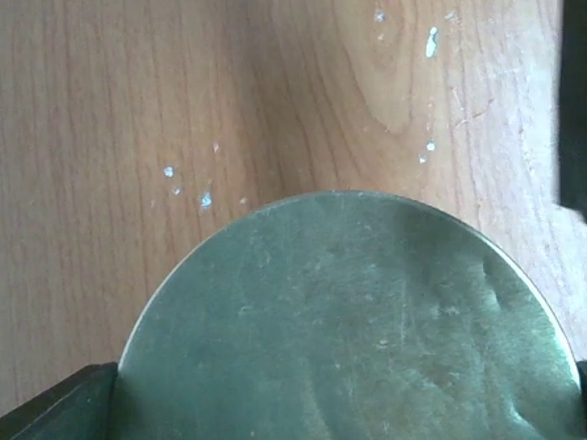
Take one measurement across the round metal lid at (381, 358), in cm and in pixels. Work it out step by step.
Actual size ≈ 7.8 cm
Opposite edges: (121, 358), (573, 358)
Size in pixels = 573 - 121 = 452 px
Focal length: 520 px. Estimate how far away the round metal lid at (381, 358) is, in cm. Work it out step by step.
Distance = focal length · actual size / size in pixels = 520 · 7.8 / 452 = 9.0 cm
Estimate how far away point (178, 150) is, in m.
0.165
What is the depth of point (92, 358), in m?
0.155
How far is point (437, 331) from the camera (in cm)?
8.8
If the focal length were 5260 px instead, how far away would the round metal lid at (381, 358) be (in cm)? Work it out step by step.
Distance = focal length · actual size / size in pixels = 5260 · 7.8 / 452 = 90.8 cm
